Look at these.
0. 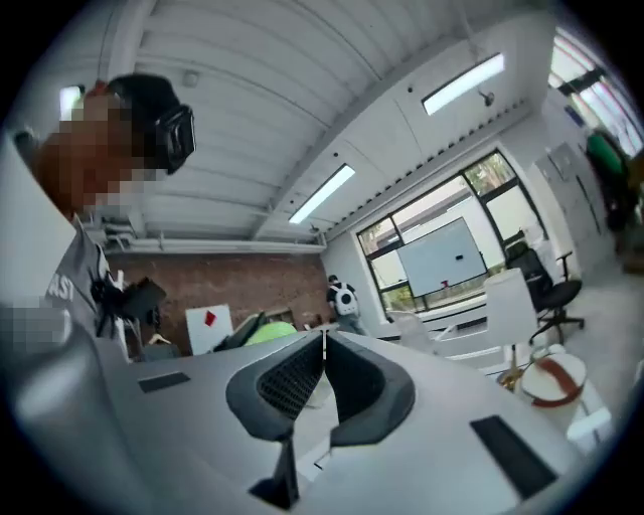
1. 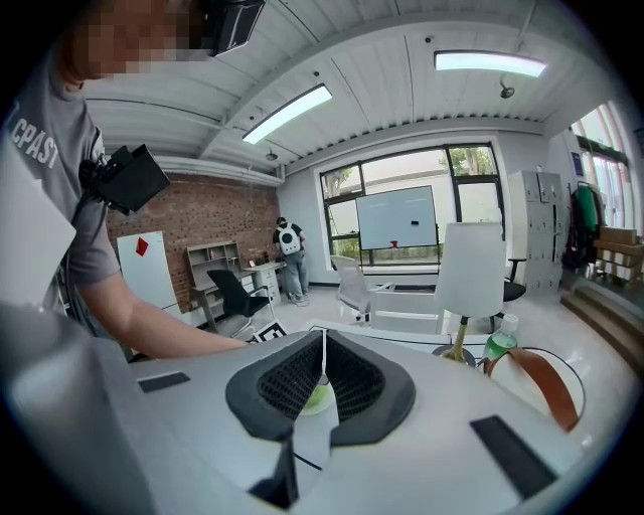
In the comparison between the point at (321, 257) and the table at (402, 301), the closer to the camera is the table at (402, 301).
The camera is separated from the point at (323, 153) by two hundred fifty-seven centimetres.
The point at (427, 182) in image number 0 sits two hundred nineteen centimetres from the camera.
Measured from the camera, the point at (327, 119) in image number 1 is one hundred seventy-one centimetres away.
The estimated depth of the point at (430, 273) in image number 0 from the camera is two hundred centimetres.
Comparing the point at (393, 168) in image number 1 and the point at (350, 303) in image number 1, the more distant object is the point at (393, 168) in image number 1.
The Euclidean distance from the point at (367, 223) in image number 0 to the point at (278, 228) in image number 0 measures one hundred ninety-one centimetres.
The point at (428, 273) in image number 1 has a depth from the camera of two hundred nineteen centimetres.
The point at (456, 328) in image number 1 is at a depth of one hundred twenty-seven centimetres.
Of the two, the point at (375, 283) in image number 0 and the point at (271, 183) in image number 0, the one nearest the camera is the point at (271, 183) in image number 0.
